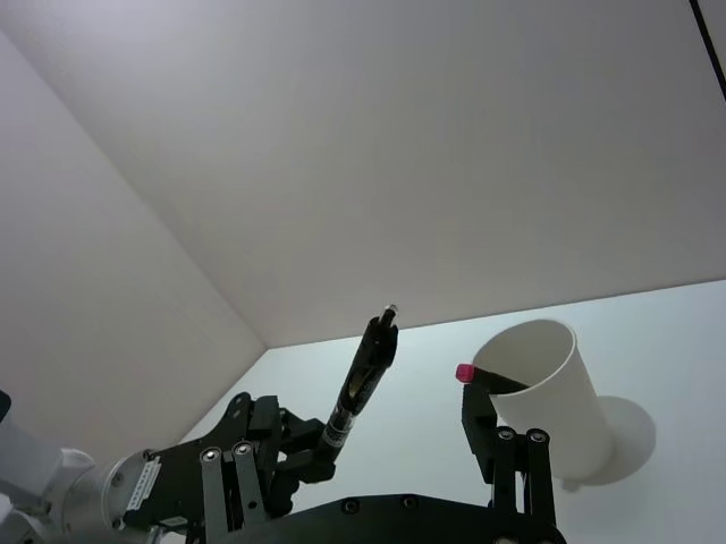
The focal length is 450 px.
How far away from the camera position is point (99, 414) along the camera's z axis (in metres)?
0.776

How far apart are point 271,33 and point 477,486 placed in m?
0.553

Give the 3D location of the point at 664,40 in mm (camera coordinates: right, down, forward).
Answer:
(237, -182, 346)

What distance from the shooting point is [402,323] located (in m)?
0.739

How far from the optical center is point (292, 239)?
2.517 ft

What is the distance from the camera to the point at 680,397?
1.213 feet

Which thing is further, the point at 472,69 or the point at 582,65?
the point at 472,69

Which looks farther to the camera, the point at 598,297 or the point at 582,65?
the point at 598,297

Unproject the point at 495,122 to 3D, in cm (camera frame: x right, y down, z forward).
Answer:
(13.8, -15.4, 45.8)

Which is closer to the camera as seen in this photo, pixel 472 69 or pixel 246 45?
pixel 472 69

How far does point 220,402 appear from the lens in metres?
0.904

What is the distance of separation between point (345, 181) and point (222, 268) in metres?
0.434

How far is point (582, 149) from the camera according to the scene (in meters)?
0.427

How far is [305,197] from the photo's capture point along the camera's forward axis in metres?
0.686

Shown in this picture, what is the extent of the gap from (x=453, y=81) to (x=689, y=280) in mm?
313

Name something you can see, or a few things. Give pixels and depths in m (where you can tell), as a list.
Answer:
- cup [543, 398]: 0.325 m
- pen [363, 381]

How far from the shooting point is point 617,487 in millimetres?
345

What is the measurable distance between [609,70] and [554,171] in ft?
0.344
